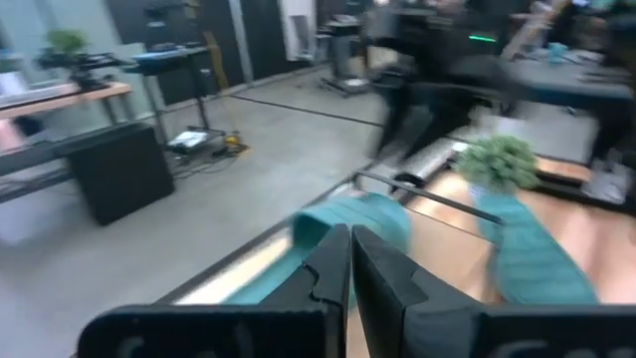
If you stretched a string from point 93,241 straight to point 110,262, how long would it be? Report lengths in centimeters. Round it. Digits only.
34

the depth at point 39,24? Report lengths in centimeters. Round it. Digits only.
277

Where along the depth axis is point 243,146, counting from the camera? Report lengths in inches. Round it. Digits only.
122

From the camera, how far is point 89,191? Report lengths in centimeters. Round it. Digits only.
212

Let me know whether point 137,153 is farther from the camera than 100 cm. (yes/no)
yes

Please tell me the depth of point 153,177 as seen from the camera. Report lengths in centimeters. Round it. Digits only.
240

